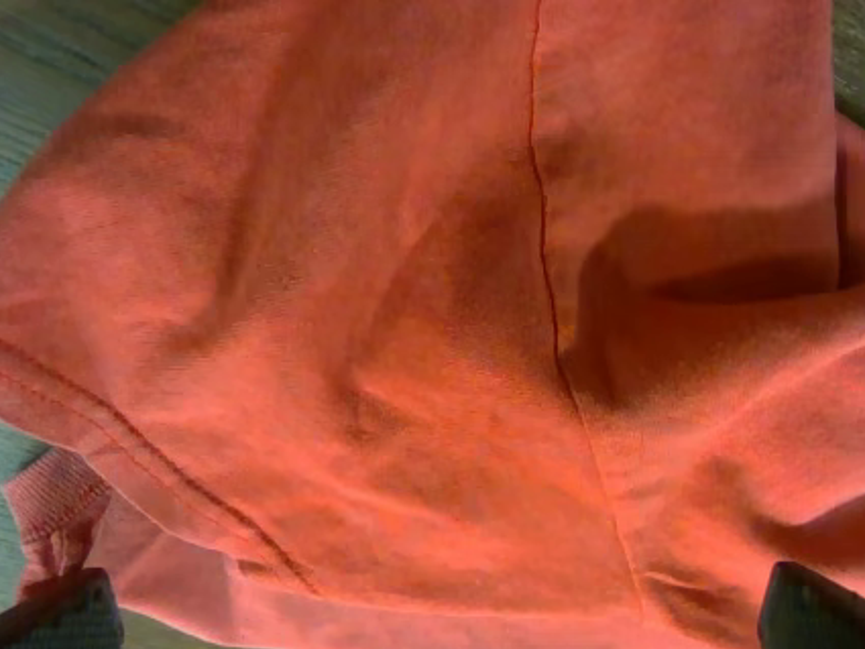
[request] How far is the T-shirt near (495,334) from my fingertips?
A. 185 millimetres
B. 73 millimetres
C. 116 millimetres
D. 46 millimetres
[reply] B. 73 millimetres
